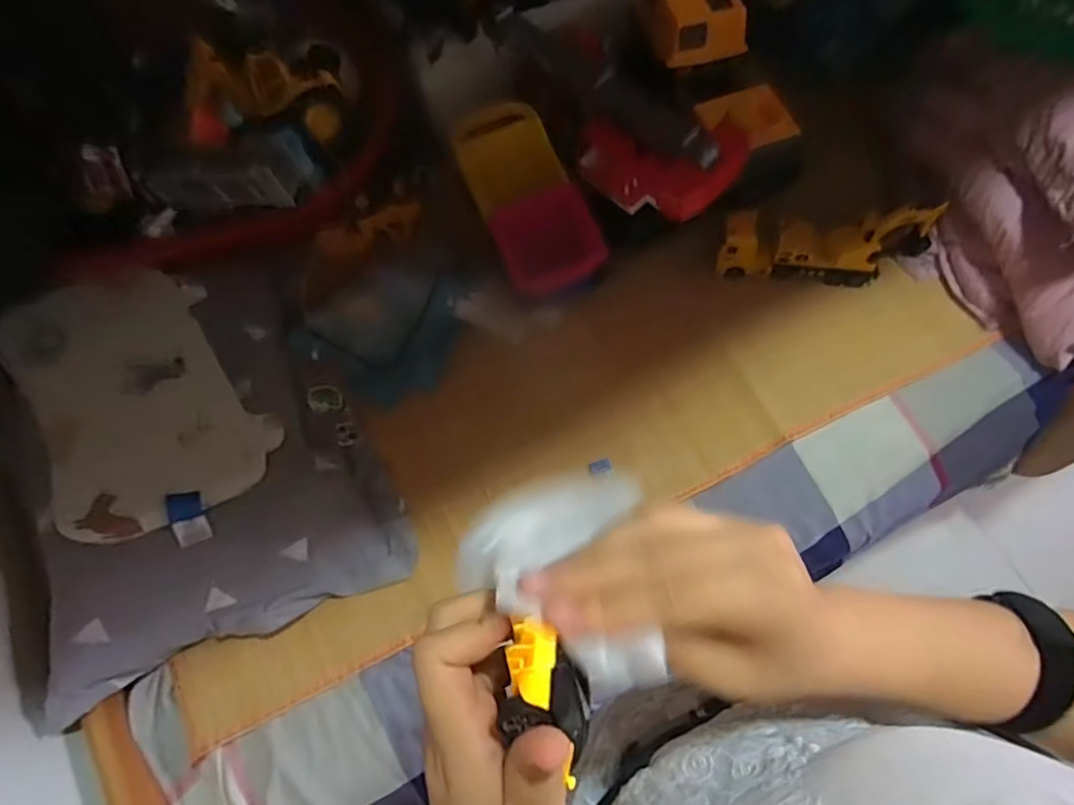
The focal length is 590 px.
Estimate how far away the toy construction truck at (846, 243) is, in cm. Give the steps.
Endpoints: (717, 252), (930, 245)
Physical span: about 37.3 cm
Span in the image = sqrt((930 - 717)^2 + (252 - 245)^2) = 213 px
Depth = focal length * physical span / span in the image = 590 * 37.3 / 213 = 103.3 cm
